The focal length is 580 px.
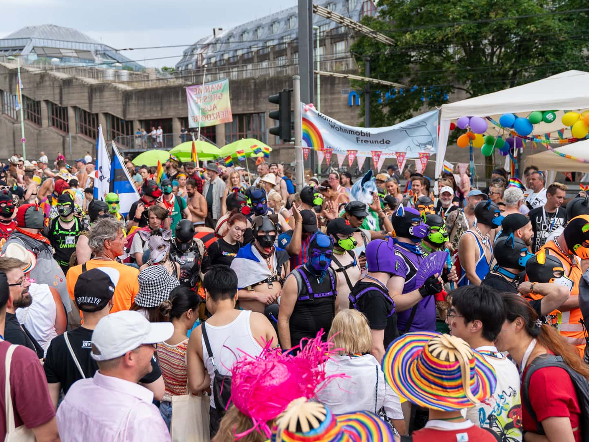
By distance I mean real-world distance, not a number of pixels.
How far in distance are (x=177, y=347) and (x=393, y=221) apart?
6.73 ft

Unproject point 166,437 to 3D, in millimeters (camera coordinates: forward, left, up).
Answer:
(2418, 542, -912)

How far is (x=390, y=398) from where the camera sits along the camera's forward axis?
3.28m

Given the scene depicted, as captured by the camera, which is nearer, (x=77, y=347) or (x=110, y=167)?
(x=77, y=347)

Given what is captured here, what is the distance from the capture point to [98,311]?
10.2ft

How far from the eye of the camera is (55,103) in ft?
147

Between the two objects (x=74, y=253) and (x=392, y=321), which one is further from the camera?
(x=74, y=253)

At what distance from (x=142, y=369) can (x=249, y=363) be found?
562 mm

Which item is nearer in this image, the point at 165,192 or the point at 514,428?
the point at 514,428

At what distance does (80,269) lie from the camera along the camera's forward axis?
4.87 metres

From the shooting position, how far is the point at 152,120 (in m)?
42.2

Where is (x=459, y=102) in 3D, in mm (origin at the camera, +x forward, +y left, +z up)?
(10514, -2920, 2102)

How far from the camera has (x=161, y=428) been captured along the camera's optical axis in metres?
2.40

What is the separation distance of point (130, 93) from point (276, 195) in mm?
37096

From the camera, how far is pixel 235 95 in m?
39.1

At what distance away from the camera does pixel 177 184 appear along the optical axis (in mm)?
11243

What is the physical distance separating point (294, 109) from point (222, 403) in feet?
22.6

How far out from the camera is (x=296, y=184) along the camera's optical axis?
29.6ft

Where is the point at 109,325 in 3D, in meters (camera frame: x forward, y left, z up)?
(2.44, 0.79, -0.45)

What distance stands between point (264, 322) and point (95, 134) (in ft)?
147

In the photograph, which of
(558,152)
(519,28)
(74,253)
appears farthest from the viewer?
(519,28)

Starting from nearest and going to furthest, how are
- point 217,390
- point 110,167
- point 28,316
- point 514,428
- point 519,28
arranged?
1. point 514,428
2. point 217,390
3. point 28,316
4. point 110,167
5. point 519,28

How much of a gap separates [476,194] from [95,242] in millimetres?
5311
